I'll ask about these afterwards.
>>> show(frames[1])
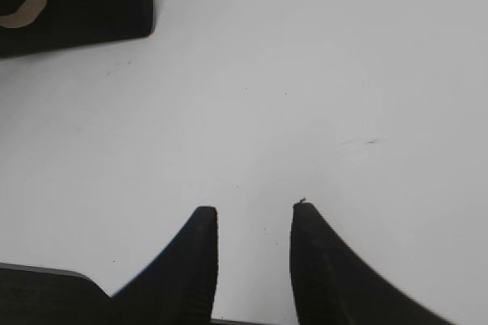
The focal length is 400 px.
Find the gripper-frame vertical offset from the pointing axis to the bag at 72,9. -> 3.8 centimetres up.
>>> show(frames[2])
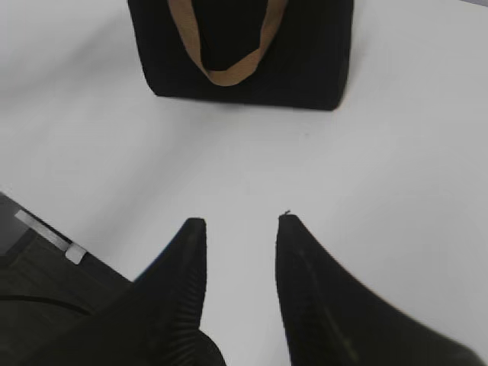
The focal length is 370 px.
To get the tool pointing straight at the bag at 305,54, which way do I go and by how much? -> 7.4 centimetres to the right, 1.8 centimetres up.
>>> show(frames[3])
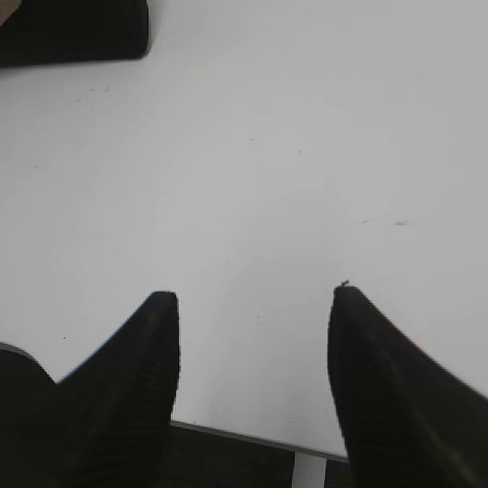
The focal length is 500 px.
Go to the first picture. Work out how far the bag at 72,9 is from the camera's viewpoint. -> 42.5 centimetres.
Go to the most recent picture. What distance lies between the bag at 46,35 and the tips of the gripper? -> 40.7 centimetres.
